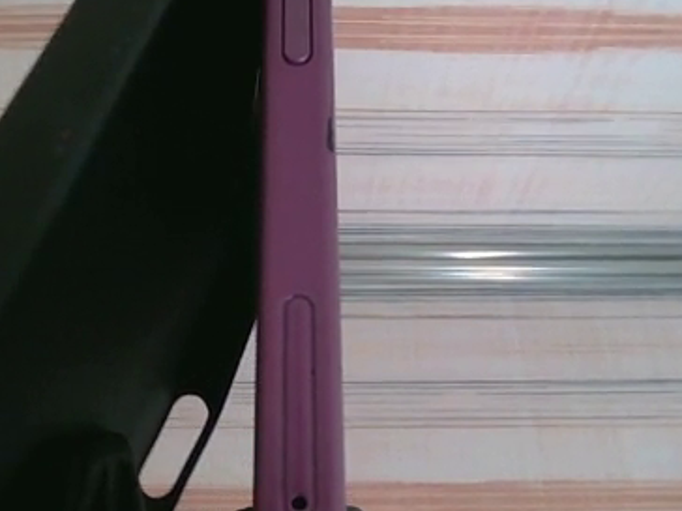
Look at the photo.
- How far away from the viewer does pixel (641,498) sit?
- ~70.7 centimeters
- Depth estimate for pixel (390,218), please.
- ~76.0 centimeters
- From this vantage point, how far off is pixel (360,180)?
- ~70.8 centimeters
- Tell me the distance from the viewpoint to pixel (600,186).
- ~73.5 centimeters
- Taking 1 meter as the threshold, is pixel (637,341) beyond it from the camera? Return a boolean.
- False
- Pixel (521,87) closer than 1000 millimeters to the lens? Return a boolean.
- True
